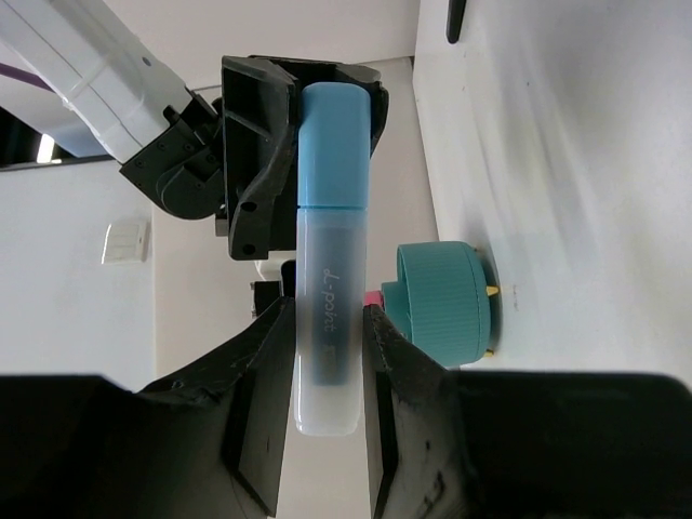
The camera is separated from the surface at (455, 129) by 22.1 inches.
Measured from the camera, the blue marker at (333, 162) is 5.3 inches away.
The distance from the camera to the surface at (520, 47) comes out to 13.0 inches.
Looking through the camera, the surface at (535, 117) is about 12.5 inches away.
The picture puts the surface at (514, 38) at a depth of 13.5 inches.
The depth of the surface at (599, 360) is 10.2 inches.
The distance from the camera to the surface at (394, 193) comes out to 31.7 inches.
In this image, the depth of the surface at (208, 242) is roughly 30.9 inches.
